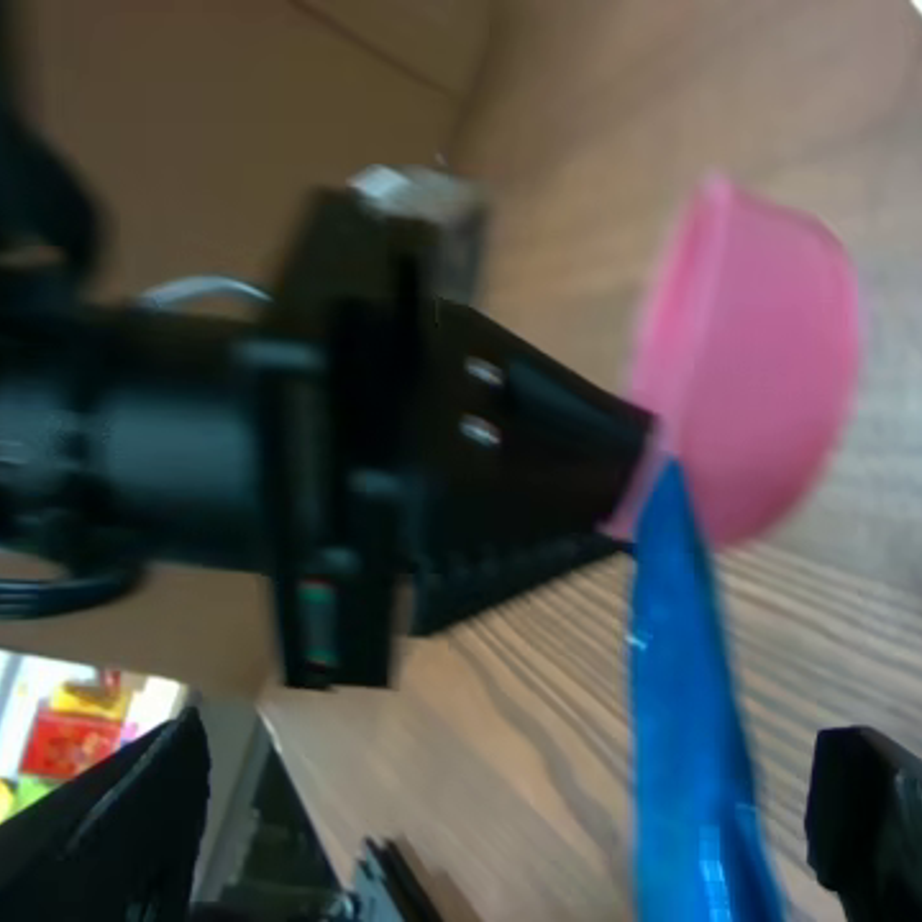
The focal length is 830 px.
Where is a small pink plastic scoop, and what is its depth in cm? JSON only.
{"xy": [749, 334], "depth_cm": 13.4}
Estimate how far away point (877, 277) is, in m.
0.308
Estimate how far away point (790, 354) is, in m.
0.134
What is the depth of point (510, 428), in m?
0.179
